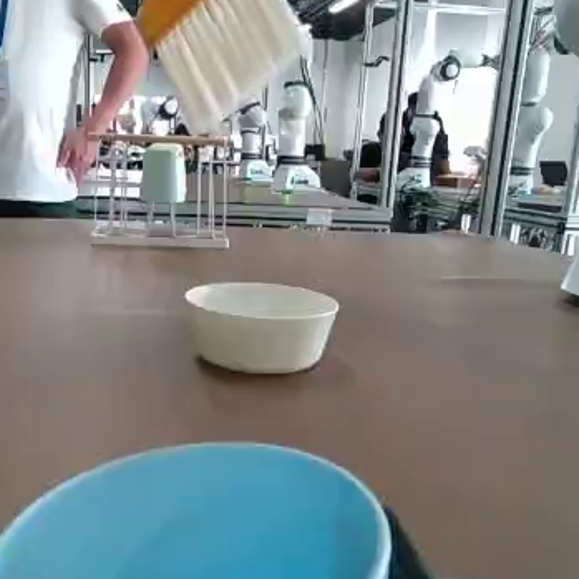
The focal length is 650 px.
Question: What is the full left/right, up/down, forward/back move of the jaws toward the blue cup @ (x=188, y=576)? Measure in millimetres. No need to be exact.
Answer: right 4; down 14; back 5

